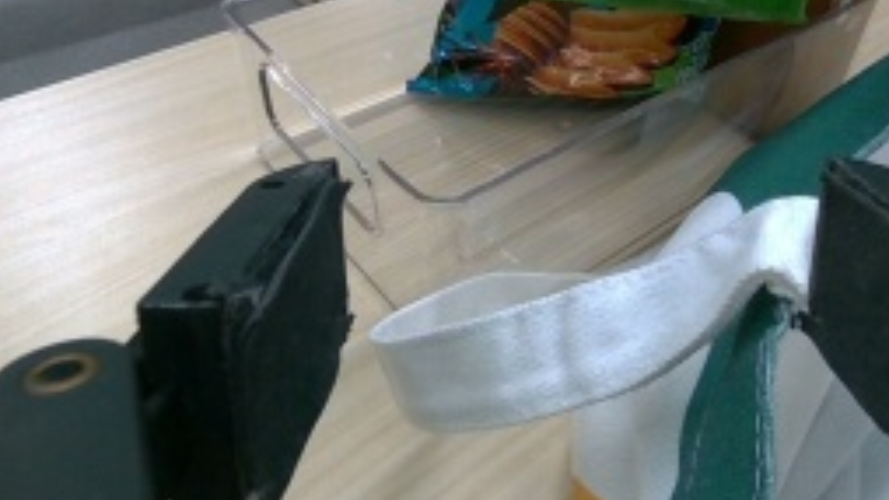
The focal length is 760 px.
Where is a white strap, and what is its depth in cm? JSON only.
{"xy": [523, 344], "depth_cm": 15.9}
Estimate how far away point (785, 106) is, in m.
0.355
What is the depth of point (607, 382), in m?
0.150
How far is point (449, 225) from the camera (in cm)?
22.5
